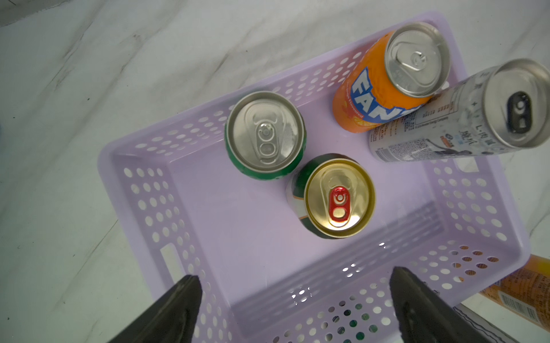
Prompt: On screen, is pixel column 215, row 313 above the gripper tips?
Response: no

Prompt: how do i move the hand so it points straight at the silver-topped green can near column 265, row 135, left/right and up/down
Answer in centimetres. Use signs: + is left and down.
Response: +1.2, -4.9

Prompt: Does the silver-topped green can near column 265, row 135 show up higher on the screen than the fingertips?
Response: yes

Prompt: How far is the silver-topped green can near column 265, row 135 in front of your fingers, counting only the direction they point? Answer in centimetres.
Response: 6.6

